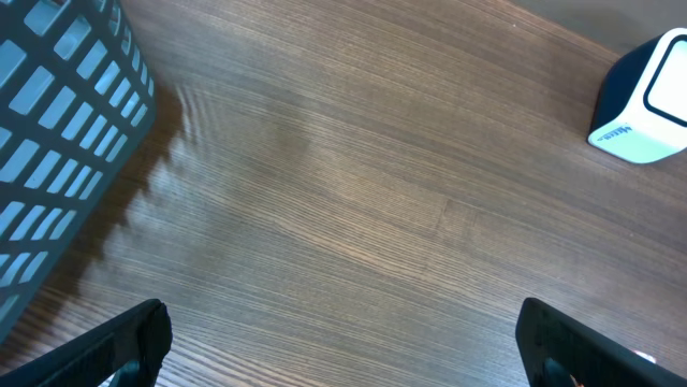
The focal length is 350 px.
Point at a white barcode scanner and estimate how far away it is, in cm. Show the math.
Position in the image: (640, 116)
Endpoints: (637, 48), (637, 162)
Span in pixels = 162 - 48 = 114 px
True span ≈ 13.1 cm
Distance = focal length * true span / span in pixels = 350 * 13.1 / 114 = 40.2 cm
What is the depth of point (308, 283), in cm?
34.4
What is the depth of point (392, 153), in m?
0.383
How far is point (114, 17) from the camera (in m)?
0.217
